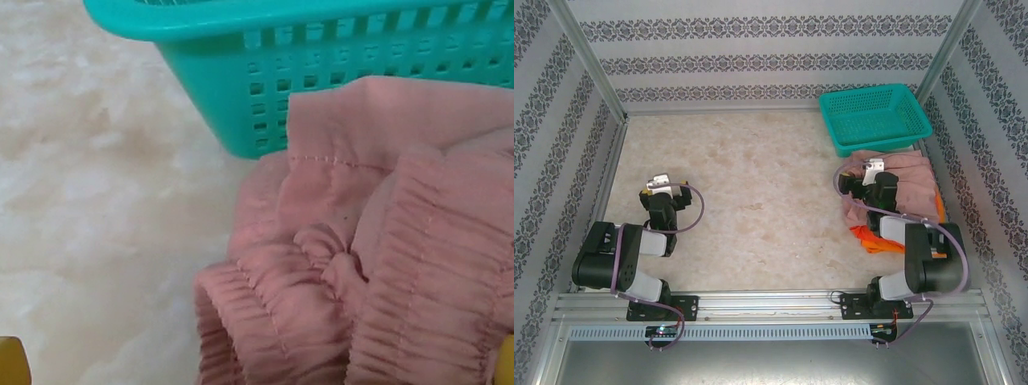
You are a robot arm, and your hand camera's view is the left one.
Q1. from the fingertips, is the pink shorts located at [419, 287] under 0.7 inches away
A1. no

